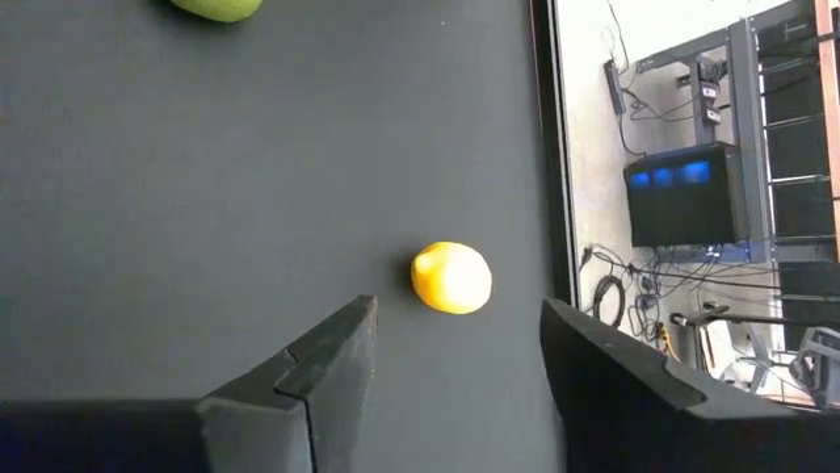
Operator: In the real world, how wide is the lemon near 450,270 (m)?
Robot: 0.062 metres
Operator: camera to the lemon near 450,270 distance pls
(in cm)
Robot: 30.5 centimetres
